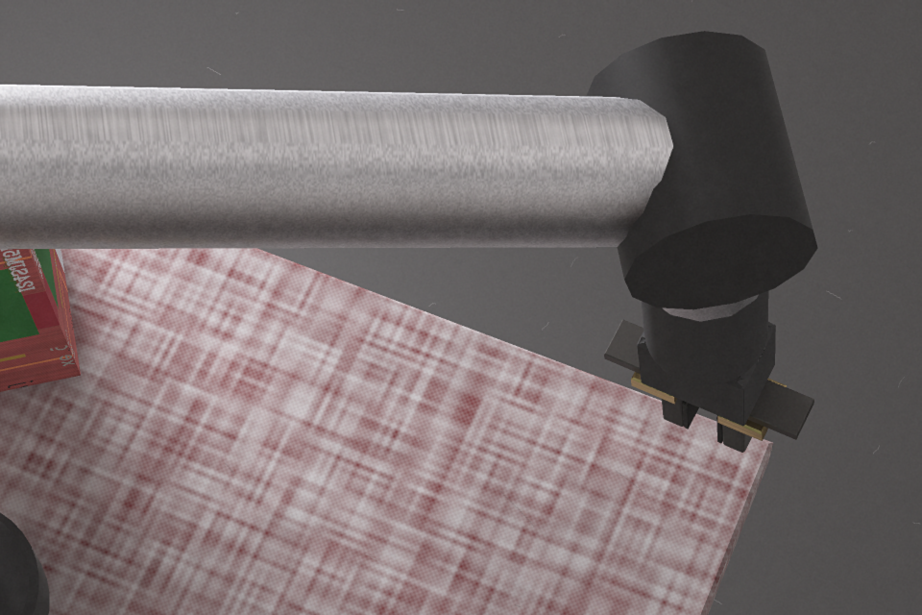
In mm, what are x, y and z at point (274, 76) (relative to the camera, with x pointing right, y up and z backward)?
(-171, 211, -2054)

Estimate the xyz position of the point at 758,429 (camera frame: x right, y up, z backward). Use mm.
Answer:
(129, -53, -973)

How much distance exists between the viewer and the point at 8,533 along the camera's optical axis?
3.495 ft

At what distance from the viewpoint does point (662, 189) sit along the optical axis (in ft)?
2.558

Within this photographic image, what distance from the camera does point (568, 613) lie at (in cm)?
107.8

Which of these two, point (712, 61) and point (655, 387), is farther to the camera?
point (655, 387)

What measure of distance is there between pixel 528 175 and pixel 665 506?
1.224ft

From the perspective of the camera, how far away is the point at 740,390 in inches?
36.66

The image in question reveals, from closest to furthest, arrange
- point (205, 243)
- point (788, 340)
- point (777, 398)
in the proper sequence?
point (205, 243) → point (777, 398) → point (788, 340)

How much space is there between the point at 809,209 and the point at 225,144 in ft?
4.290

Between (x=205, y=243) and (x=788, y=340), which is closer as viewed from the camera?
(x=205, y=243)

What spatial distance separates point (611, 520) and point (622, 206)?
1.141 feet

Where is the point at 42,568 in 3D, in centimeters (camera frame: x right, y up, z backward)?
(-20.3, -12.6, -108.8)

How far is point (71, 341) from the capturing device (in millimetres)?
1127

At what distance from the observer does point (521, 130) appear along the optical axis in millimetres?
768

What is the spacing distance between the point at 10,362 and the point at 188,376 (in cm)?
9.0

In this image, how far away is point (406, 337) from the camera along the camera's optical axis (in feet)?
3.757

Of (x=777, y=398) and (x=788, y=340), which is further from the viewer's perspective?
(x=788, y=340)

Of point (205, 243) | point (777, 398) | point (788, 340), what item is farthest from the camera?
point (788, 340)

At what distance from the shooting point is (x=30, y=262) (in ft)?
3.370

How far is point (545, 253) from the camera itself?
1.967 m

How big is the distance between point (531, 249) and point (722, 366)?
1063 mm

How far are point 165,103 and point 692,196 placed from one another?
0.183 meters
